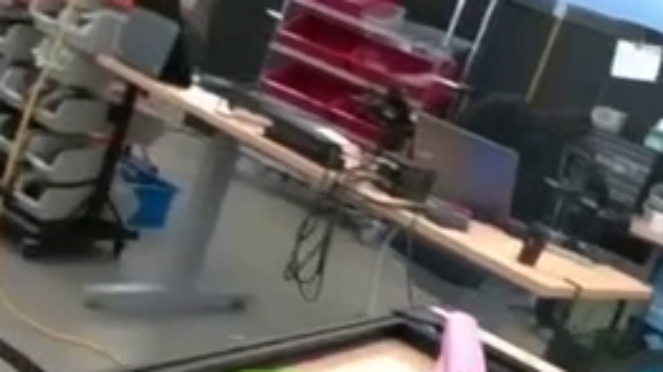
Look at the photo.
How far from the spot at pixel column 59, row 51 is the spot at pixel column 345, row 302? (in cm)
148.7 cm
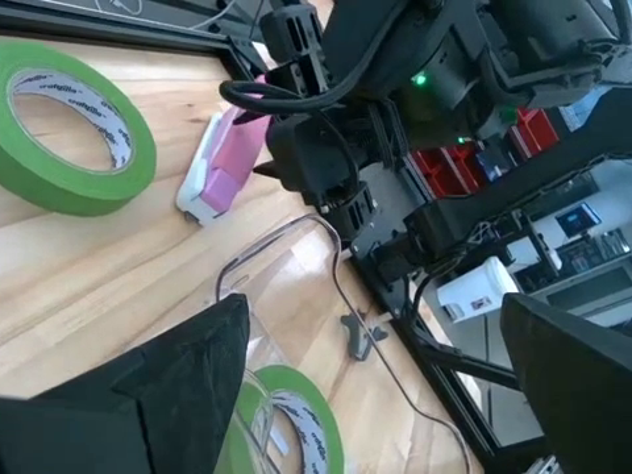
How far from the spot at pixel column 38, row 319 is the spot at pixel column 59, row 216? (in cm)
7.2 cm
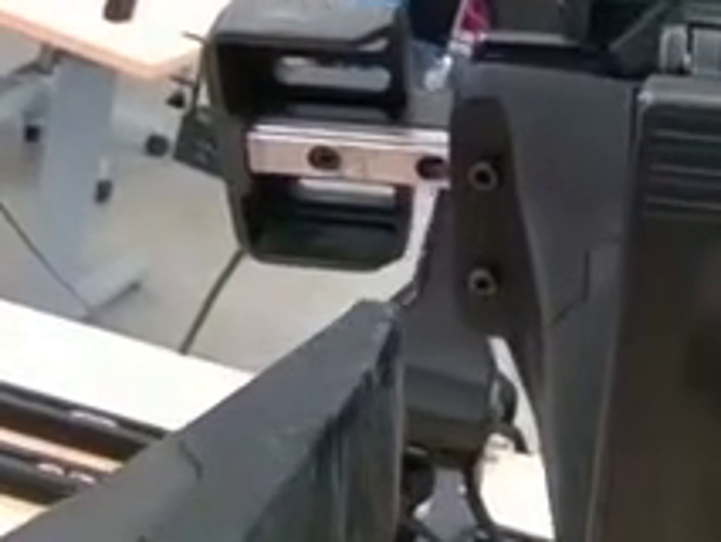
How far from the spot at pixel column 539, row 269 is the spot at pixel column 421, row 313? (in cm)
42.1 cm
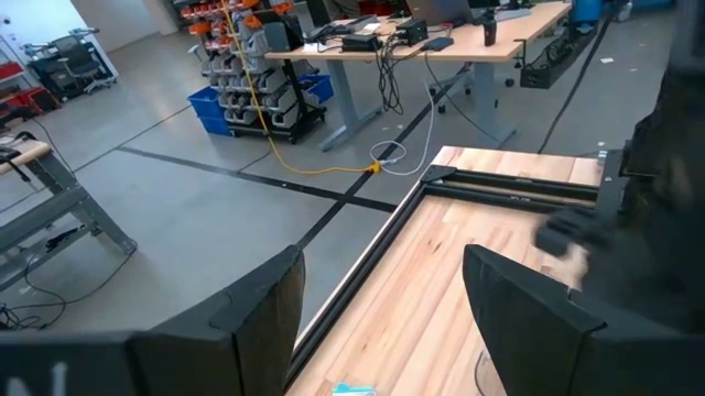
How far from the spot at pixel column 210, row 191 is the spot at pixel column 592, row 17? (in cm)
276.3 cm
